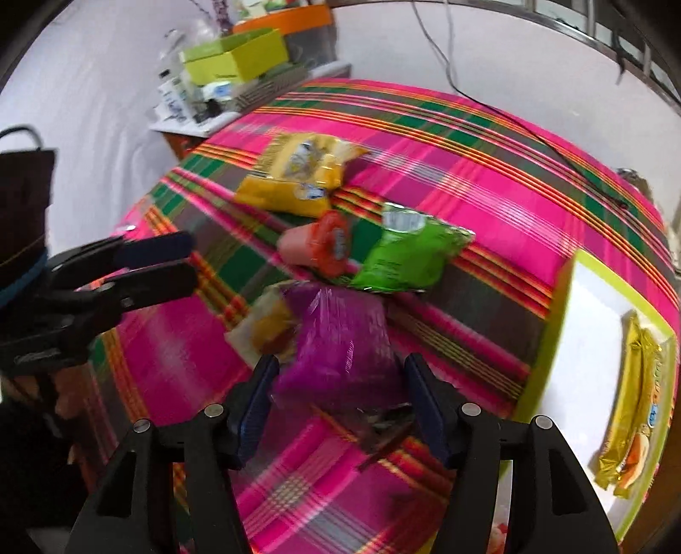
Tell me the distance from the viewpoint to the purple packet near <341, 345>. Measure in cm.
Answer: The depth is 10.2 centimeters.
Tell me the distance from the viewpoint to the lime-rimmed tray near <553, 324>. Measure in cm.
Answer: The depth is 12.4 centimeters.
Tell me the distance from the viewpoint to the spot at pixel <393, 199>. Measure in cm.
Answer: The depth is 21.9 centimeters.
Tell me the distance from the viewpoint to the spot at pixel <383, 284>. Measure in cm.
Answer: The depth is 15.0 centimeters.
